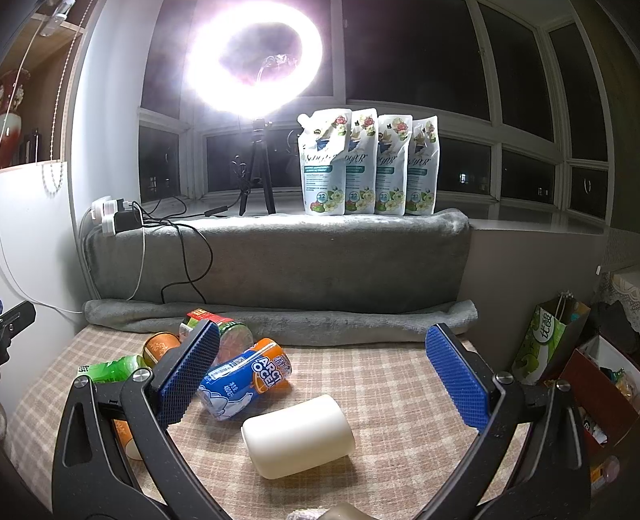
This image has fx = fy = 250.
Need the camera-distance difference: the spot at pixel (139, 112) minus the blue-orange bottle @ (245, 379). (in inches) 11.8 in
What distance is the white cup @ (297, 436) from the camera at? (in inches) 7.0 in
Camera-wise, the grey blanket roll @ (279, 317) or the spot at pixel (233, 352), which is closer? the spot at pixel (233, 352)
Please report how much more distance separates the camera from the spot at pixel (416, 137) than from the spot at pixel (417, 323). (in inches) 3.3 in
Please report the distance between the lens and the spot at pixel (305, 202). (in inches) 20.3 in
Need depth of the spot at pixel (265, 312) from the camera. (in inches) 16.0 in
